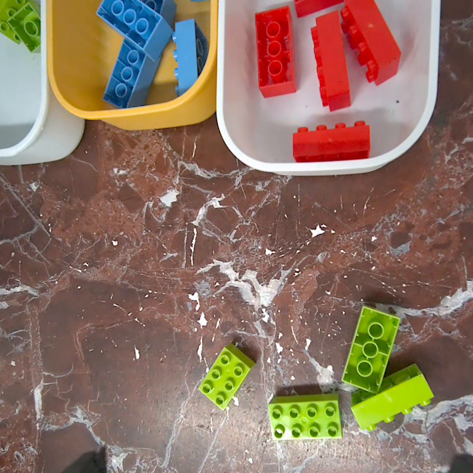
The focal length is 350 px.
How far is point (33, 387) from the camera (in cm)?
40.2
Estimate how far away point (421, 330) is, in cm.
30.6
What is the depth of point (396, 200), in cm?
31.1
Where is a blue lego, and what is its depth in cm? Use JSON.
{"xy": [135, 70], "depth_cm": 34.5}
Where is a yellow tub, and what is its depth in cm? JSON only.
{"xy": [84, 42], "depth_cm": 34.9}
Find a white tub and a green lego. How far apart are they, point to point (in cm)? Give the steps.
White tub: at (259, 123), depth ≈ 32.9 cm
Green lego: at (303, 417), depth ≈ 31.1 cm
Offset across the image ≈ 25.5 cm
Depth offset = 32.9 − 31.1 = 1.8 cm
Total distance = √(offset across the image² + depth offset²) = √(25.5² + 1.8²) = 25.6 cm
